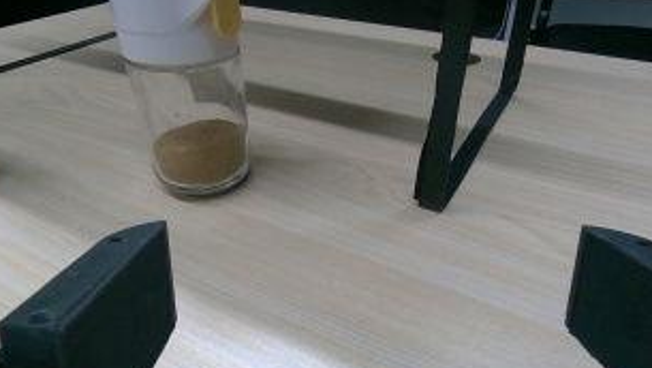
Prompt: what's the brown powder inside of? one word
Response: Jar

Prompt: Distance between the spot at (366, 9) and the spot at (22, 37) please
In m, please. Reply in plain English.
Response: About 1.655 metres.

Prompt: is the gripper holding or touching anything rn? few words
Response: Nothing, it's open and empty

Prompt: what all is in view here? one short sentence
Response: A glass jar of brown powder with a white top, a black metal frame and two dark gripper fingers over a light wood table.

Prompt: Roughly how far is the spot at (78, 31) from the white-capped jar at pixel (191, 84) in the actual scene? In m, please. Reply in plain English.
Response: approx 0.551 metres

